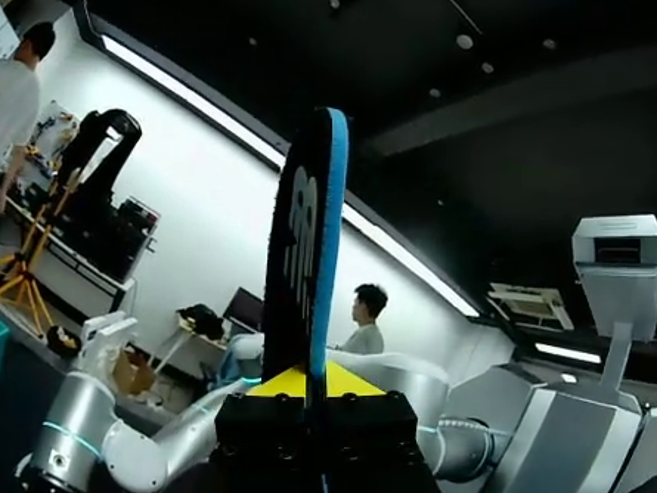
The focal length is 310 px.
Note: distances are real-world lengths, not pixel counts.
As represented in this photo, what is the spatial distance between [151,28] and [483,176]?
12.241 ft

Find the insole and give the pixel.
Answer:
(310,251)

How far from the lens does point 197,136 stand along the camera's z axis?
287.9cm

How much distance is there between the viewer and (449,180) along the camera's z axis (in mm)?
3257

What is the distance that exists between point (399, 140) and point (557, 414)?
8.632 feet

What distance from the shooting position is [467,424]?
41.8cm

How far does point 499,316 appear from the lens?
4.104 m

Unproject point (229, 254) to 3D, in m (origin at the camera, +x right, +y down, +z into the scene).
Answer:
(-0.978, 0.082, 2.989)

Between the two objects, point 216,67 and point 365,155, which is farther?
point 365,155

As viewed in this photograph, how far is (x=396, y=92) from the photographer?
2.479 meters

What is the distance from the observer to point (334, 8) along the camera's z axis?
1.665 meters

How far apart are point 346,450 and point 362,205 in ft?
11.050

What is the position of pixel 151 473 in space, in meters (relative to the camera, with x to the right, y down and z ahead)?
(-0.248, 0.325, 0.302)

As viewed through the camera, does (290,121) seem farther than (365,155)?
No

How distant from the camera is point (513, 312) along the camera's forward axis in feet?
12.393

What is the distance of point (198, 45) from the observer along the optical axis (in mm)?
2449

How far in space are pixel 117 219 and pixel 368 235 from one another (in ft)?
8.813

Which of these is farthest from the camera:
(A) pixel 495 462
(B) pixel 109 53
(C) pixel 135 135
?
(B) pixel 109 53
